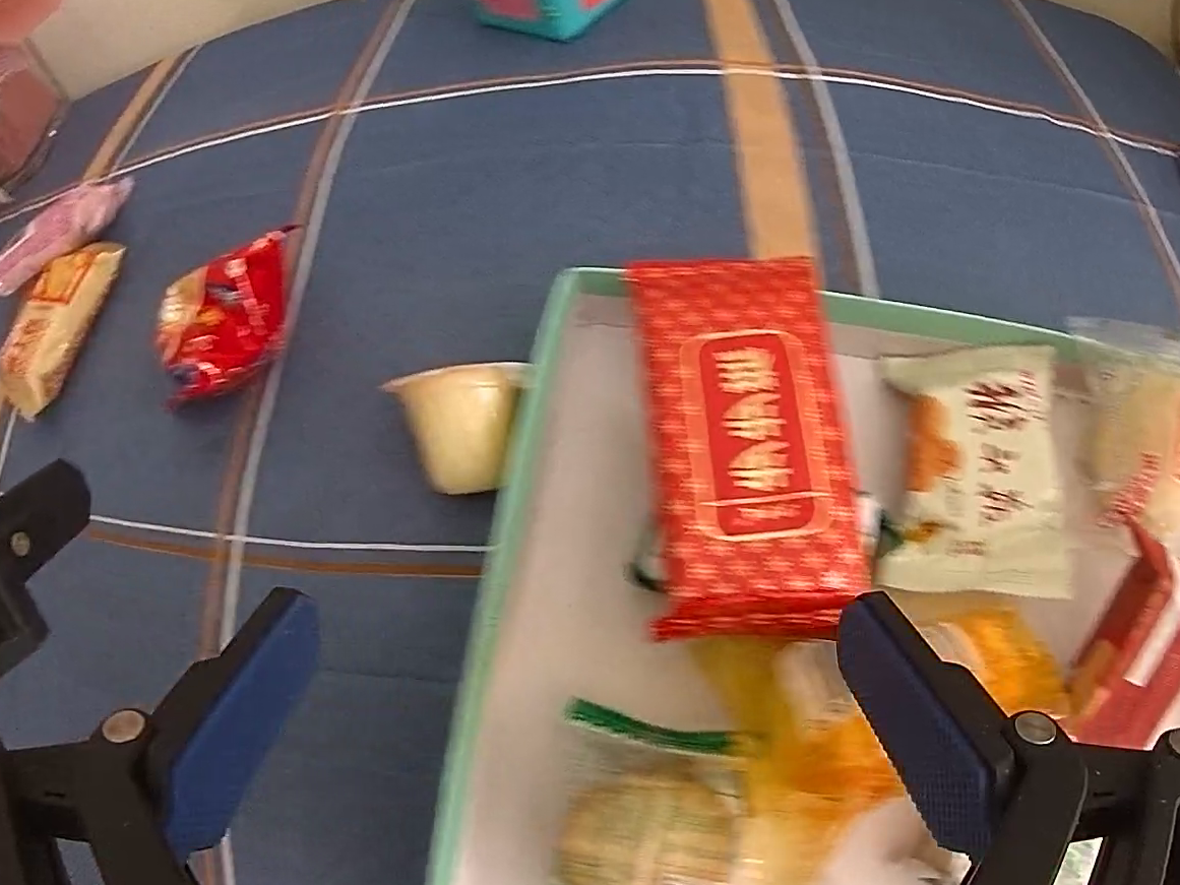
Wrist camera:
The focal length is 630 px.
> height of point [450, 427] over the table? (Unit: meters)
Its height is 0.026 meters.
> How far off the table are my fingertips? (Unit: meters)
The drop is 0.060 meters.
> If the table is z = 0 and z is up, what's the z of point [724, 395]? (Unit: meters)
Its height is 0.036 meters.
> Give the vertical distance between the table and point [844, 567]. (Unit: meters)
Its height is 0.038 meters.
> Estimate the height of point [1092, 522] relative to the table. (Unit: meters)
It's 0.000 meters up.
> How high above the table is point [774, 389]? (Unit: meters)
Its height is 0.037 meters.
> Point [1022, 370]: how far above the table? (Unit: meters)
It's 0.019 meters up.
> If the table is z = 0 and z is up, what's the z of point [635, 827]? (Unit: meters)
It's 0.024 meters up.
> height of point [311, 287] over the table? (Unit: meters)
It's 0.000 meters up.
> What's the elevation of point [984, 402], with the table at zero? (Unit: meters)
Its height is 0.021 meters.
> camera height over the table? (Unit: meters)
The camera is at 0.192 meters.
